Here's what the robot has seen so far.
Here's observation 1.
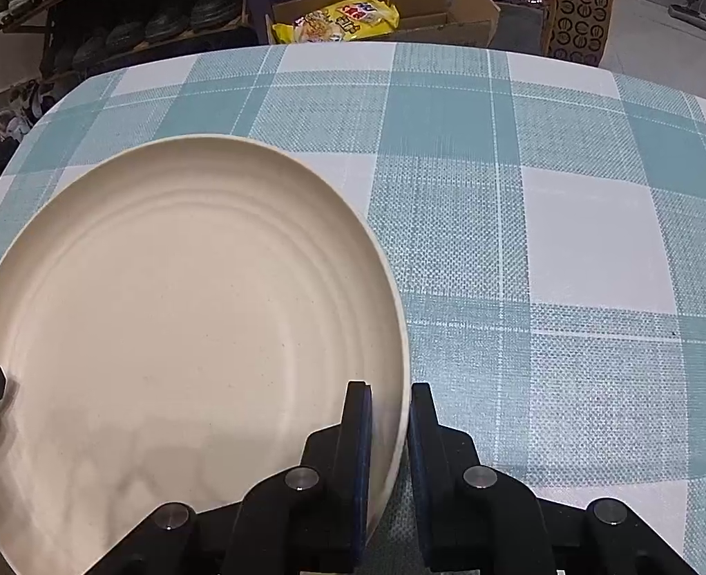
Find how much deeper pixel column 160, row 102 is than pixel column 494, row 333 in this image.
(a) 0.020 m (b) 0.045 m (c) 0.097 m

c

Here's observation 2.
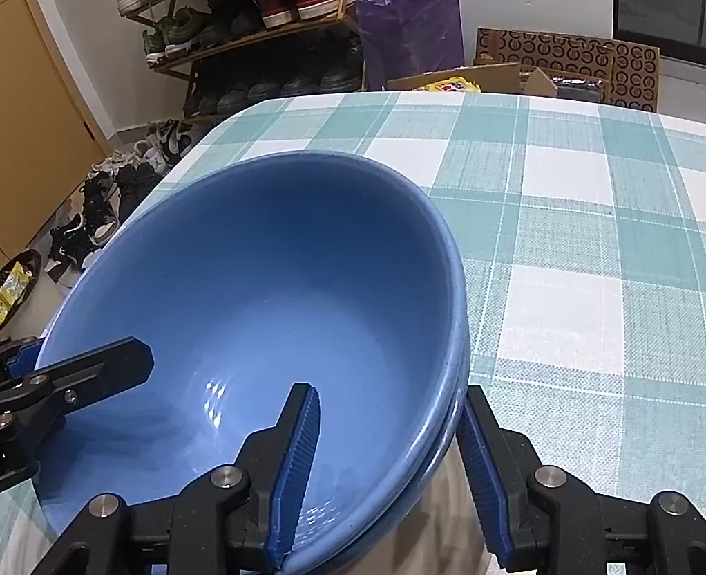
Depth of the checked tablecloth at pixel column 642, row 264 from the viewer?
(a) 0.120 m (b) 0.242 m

b

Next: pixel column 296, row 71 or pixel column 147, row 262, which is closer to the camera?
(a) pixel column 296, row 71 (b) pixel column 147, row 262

b

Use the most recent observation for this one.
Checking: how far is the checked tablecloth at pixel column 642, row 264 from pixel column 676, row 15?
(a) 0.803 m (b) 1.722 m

b

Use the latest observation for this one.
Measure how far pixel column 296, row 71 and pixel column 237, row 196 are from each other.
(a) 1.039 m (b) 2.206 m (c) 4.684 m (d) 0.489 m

a

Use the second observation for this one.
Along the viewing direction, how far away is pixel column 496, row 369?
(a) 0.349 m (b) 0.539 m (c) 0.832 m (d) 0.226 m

d

